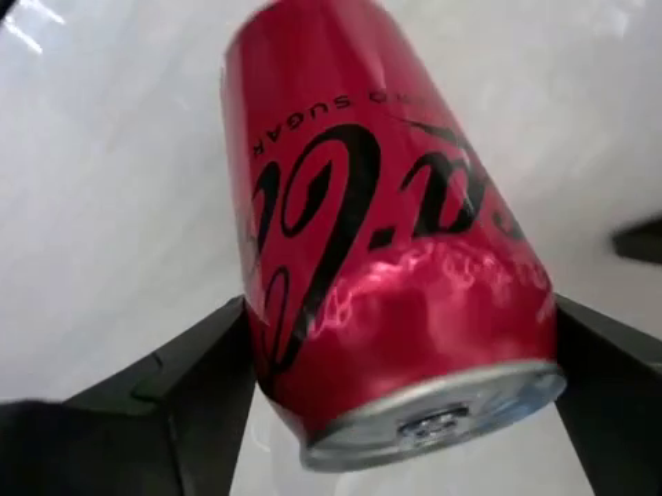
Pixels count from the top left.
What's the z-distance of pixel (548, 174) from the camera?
I'd say 18.7 centimeters.
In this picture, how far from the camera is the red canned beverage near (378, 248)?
I'd estimate 7.9 centimeters.
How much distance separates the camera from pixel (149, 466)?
Estimated at 5.5 centimeters.
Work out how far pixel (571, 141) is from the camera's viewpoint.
Roughly 18.5 centimeters.
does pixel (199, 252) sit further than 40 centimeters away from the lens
no
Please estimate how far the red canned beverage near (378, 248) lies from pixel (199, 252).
About 13.3 centimeters apart.
